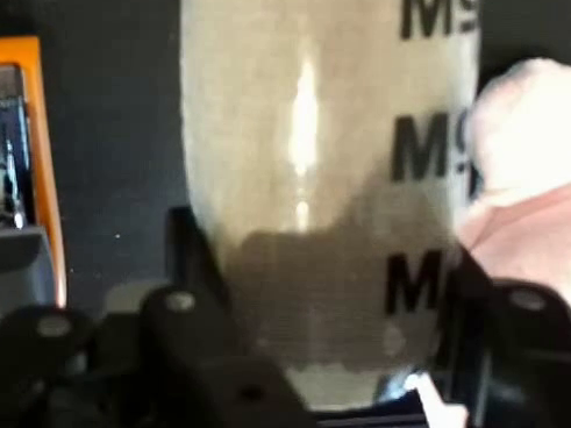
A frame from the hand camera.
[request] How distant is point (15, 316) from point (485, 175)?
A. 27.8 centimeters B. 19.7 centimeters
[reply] B
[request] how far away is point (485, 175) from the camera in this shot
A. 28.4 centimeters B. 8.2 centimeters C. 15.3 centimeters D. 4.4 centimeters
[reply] A
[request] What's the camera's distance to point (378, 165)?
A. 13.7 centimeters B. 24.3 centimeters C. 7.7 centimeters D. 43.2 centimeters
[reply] A
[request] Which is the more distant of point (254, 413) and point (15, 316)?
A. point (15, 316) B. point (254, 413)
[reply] A
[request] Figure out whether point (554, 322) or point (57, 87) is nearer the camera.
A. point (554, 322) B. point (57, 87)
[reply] A
